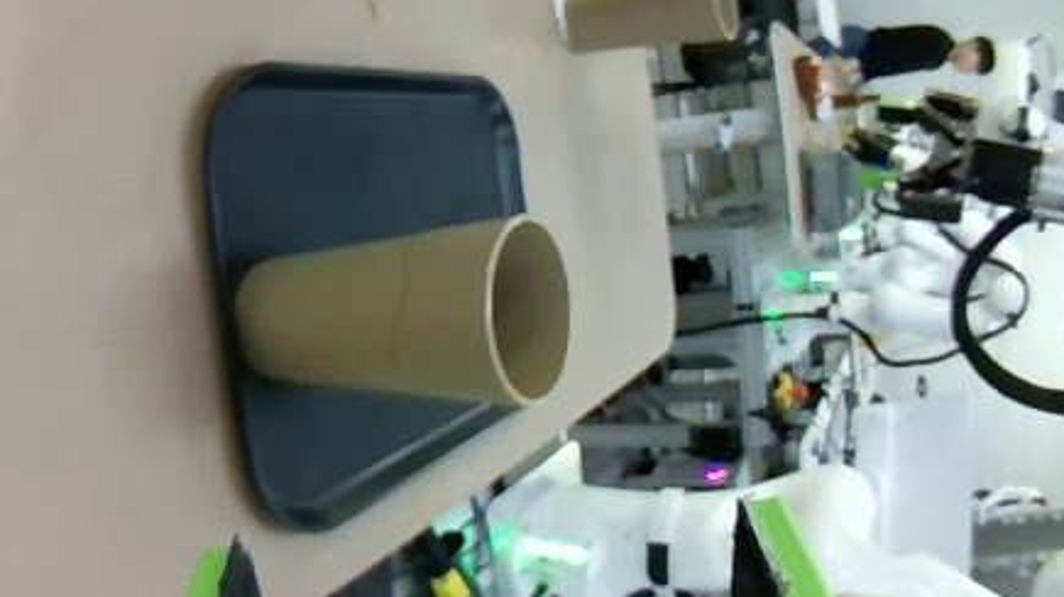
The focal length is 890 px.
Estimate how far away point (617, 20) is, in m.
0.829
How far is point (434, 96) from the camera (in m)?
0.640
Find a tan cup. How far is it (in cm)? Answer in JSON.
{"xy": [453, 314], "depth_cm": 36.5}
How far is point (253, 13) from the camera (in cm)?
48.5
